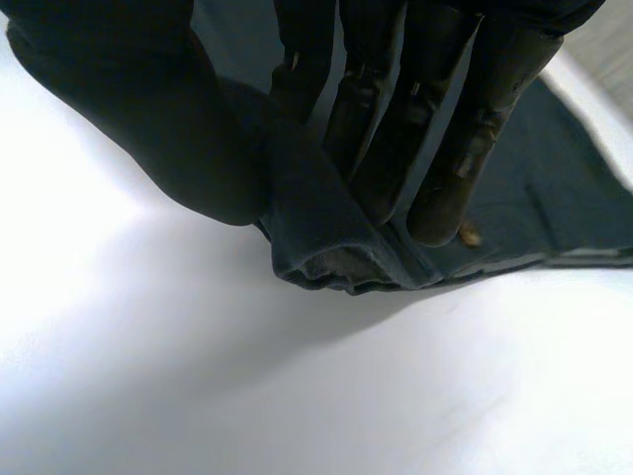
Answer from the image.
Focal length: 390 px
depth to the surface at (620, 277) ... 11.9 inches
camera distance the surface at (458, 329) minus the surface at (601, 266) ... -3.6 inches
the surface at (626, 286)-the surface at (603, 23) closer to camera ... the surface at (626, 286)
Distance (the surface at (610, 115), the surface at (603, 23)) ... 5.4 inches
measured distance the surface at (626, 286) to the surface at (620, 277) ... 0.3 inches
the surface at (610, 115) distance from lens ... 21.2 inches
